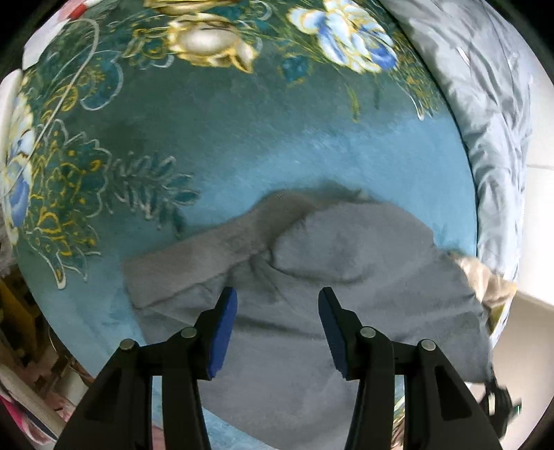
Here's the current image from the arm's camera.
pixel of the grey fleece garment ... column 312, row 312
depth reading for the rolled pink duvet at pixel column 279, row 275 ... no rolled pink duvet in this image
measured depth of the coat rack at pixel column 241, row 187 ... not visible
the teal floral bedspread at pixel column 242, row 138 camera distance ... 18.7 cm
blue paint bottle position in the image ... not visible
